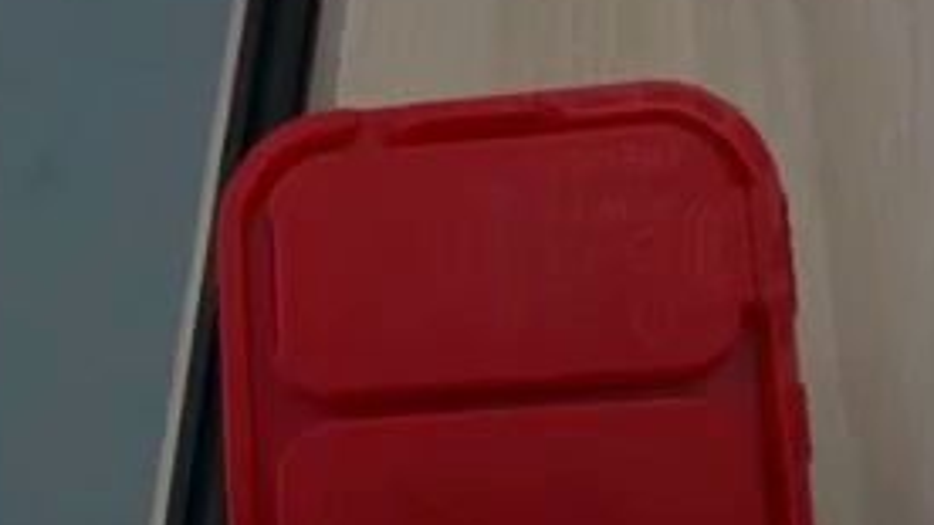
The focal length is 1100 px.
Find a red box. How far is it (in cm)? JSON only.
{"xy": [522, 482], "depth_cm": 8.3}
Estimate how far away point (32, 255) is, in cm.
124.2
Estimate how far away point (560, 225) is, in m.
0.085
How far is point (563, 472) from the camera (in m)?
0.083
